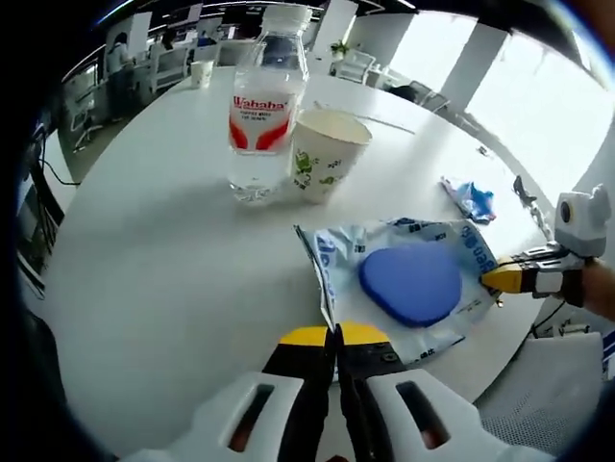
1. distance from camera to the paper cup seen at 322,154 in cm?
It's roughly 16.1 cm from the lens.
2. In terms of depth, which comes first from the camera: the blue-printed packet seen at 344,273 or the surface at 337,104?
Looks like the blue-printed packet seen at 344,273.
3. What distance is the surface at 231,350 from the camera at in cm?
11.2 cm.
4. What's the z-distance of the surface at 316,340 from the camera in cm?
Roughly 8.8 cm from the viewpoint.
